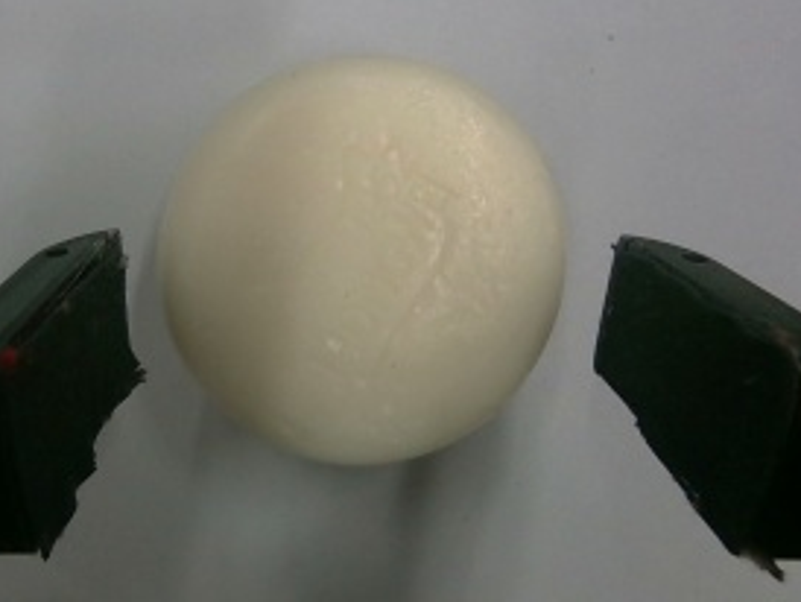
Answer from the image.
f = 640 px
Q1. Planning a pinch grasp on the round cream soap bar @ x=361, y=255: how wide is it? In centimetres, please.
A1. I'd say 6.1 centimetres.

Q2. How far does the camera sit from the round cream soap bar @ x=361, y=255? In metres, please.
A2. I'd say 0.094 metres.

